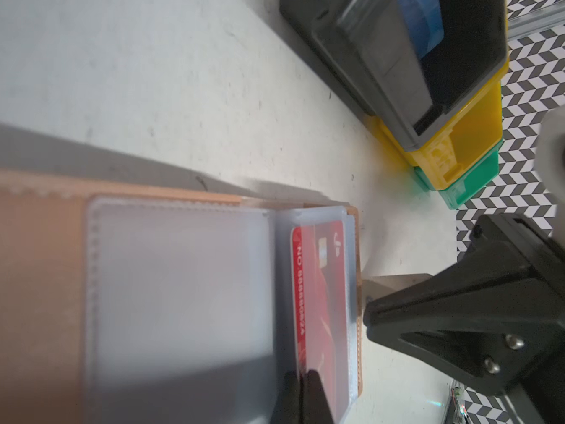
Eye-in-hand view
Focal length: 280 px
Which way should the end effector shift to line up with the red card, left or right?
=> Right
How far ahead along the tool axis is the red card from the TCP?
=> 2.1 centimeters
